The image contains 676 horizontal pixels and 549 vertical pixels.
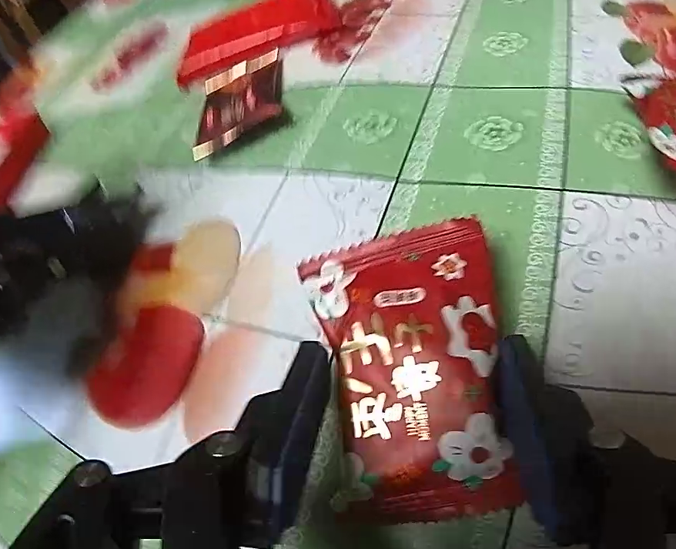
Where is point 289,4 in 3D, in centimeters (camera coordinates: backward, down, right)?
(-25.7, -16.4, -3.5)

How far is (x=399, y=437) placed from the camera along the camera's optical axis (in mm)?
111

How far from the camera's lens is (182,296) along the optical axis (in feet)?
0.575

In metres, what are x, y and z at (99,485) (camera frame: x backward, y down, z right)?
(-0.072, 0.038, -0.044)

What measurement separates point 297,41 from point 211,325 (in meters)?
0.177

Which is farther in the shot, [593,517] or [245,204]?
[245,204]

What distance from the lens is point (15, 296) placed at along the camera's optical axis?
0.127 metres

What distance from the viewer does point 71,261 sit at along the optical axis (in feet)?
0.540

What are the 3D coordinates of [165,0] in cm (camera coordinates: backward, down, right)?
(-41.1, -27.6, -19.1)

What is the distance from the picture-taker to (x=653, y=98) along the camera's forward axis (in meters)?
0.131

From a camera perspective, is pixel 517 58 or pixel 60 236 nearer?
pixel 60 236

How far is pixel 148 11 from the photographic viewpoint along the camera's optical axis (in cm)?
41.0

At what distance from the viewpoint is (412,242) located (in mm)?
126

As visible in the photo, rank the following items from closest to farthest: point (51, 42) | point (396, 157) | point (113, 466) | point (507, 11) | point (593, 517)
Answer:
point (593, 517) → point (113, 466) → point (396, 157) → point (507, 11) → point (51, 42)

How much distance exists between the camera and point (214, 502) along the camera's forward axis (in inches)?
2.69

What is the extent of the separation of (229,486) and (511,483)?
0.067m

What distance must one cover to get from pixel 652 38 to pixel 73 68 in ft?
1.583

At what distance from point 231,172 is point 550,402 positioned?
16.5 cm

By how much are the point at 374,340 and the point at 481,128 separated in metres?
0.102

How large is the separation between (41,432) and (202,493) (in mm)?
141

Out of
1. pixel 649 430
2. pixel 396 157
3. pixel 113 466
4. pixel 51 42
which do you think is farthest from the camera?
pixel 51 42

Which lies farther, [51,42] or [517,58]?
[51,42]

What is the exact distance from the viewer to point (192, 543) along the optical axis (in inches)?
2.34
